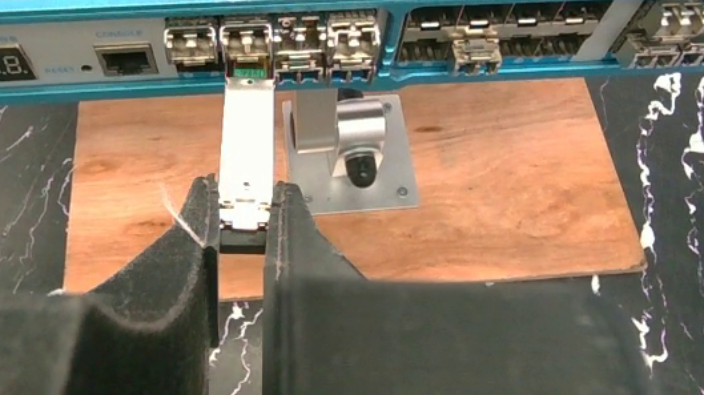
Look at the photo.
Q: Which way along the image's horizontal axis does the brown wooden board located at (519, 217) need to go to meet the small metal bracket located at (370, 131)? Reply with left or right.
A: left
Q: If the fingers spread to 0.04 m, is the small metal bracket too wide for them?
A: yes
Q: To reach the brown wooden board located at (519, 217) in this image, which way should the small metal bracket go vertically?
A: down
